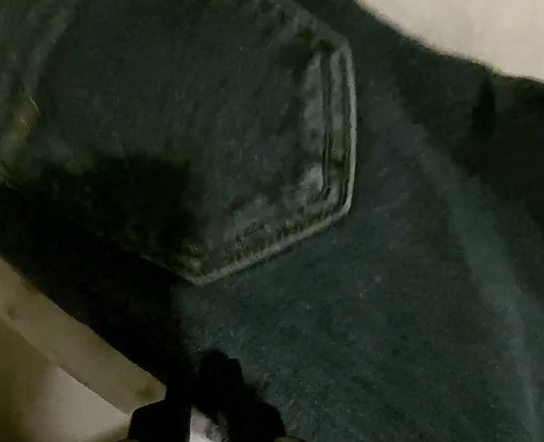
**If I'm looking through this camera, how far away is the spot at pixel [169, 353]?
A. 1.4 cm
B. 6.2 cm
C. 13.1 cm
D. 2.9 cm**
C

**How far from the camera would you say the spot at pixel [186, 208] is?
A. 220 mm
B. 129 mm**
B

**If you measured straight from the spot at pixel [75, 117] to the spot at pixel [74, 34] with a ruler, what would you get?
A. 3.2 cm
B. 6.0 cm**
A

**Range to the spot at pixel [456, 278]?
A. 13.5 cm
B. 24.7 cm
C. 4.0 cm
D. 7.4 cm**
A

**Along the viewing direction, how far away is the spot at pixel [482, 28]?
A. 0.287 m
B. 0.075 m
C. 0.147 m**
C

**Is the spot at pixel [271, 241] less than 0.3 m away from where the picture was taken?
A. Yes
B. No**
A

